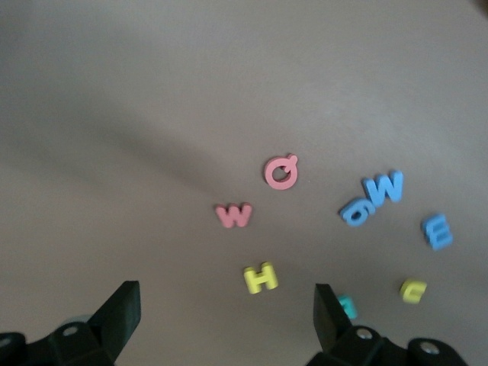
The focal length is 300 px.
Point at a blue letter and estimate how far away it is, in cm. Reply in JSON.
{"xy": [390, 187], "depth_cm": 30.3}
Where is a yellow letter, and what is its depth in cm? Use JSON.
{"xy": [255, 280], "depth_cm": 33.0}
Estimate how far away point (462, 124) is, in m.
0.293
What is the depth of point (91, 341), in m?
0.098
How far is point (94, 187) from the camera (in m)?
0.293
